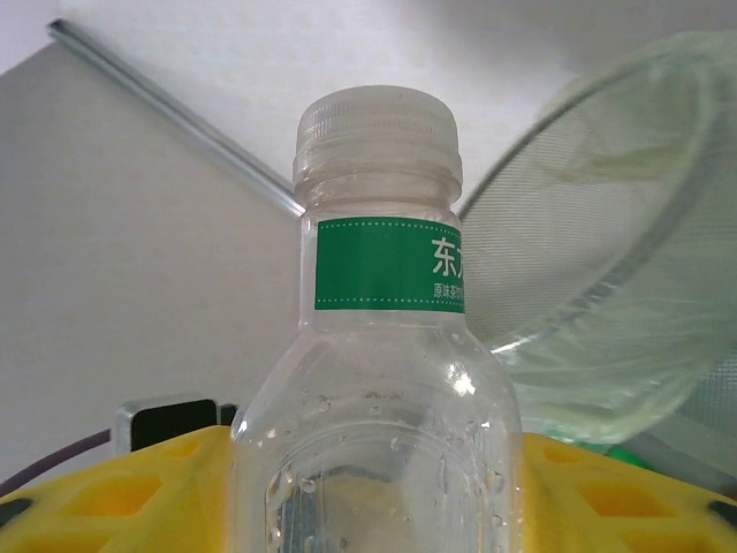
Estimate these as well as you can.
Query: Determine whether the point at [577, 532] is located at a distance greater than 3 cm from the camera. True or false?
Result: true
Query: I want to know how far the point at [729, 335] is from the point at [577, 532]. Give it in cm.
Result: 25.5
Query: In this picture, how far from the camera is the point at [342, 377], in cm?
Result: 8.1
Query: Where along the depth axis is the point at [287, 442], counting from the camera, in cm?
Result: 7.9
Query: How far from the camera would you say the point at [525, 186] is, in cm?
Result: 45.5
